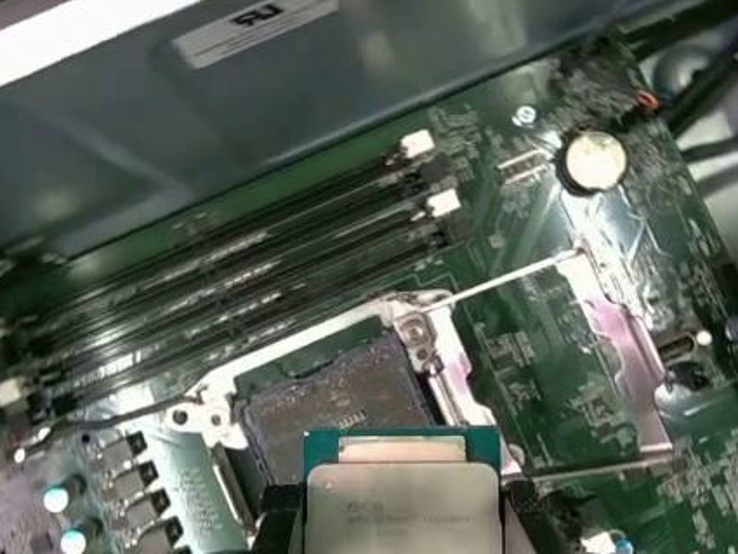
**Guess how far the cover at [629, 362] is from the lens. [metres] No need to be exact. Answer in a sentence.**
The depth of the cover at [629, 362] is 0.23 m.

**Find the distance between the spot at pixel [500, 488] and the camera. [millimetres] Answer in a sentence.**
Looking through the camera, the spot at pixel [500, 488] is about 151 mm away.

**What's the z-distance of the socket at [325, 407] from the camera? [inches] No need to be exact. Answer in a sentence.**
The socket at [325, 407] has a depth from the camera of 9 in.

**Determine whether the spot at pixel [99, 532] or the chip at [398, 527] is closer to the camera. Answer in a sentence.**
Looking at the spot at pixel [99, 532] and the chip at [398, 527], the camera sits closer to the chip at [398, 527].

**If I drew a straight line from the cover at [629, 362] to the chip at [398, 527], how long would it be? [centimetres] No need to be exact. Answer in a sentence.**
A string stretched from the cover at [629, 362] to the chip at [398, 527] would measure 11 cm.

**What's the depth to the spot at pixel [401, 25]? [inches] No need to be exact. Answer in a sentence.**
The estimated depth of the spot at pixel [401, 25] from the camera is 6 in.

